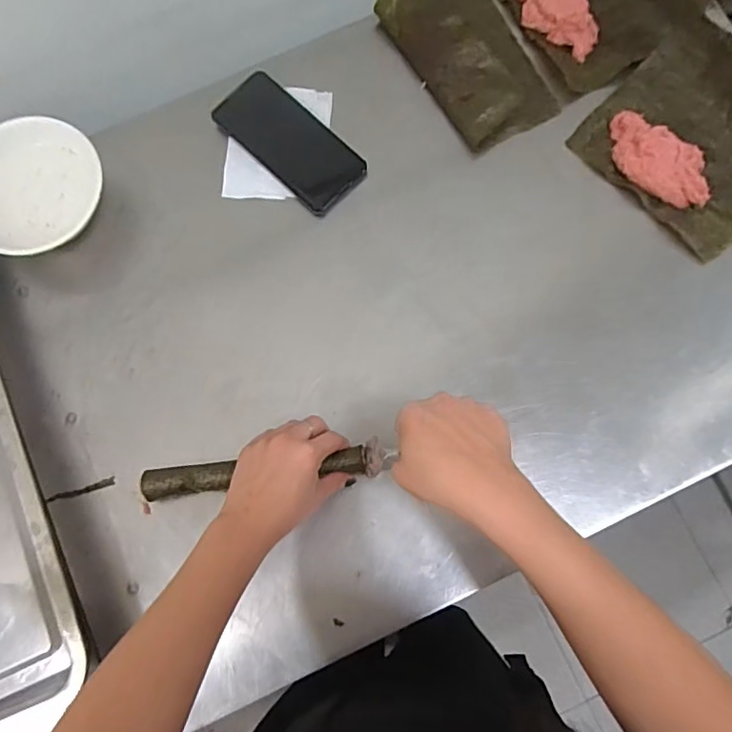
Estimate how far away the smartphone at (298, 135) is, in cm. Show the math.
Edges: (232, 91), (347, 194)
Real size parallel to the image plane ~ 16.4 cm
Size in the image = sqrt((347 - 232)**2 + (194 - 91)**2) = 154 px
Focal length ~ 540 px
Distance from the camera = focal length * real size / size in the image = 540 * 16.4 / 154 = 57.5 cm
